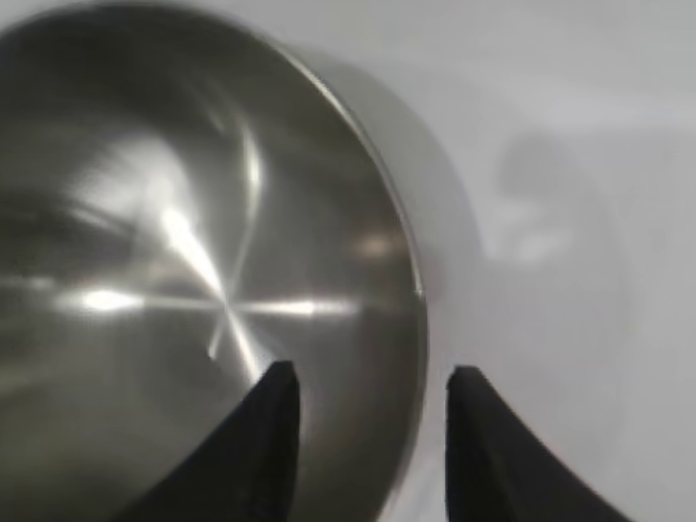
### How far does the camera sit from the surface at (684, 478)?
approximately 272 millimetres

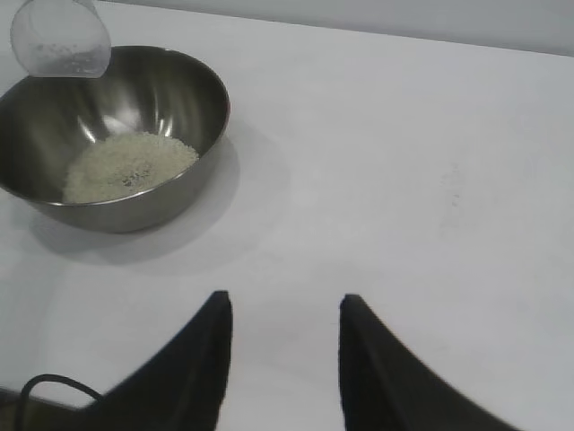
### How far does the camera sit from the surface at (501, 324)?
approximately 351 millimetres

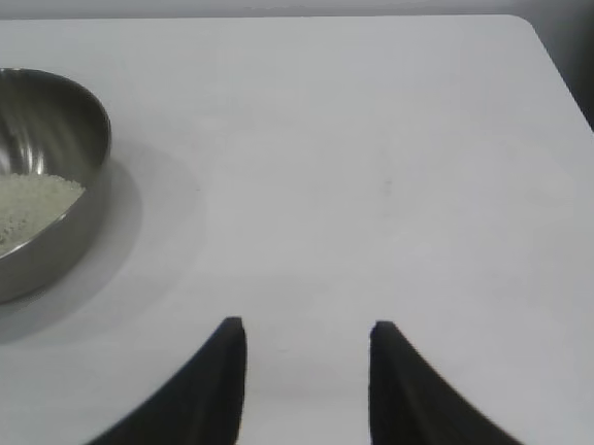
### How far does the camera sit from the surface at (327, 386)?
approximately 334 millimetres

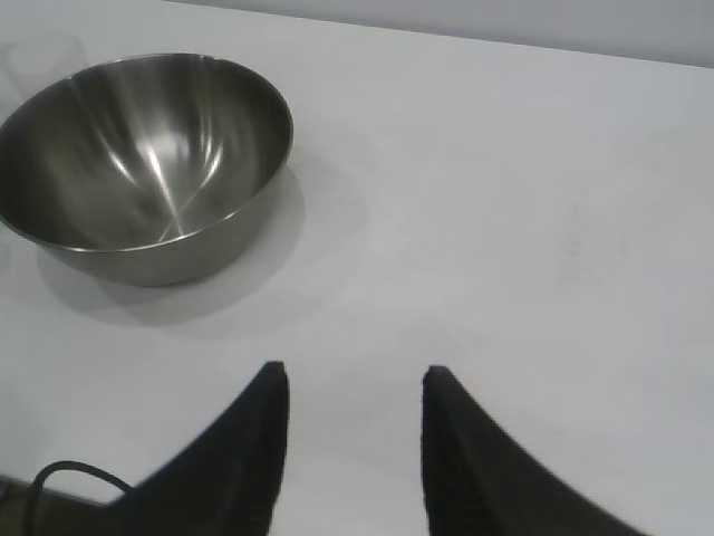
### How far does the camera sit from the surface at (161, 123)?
approximately 488 millimetres

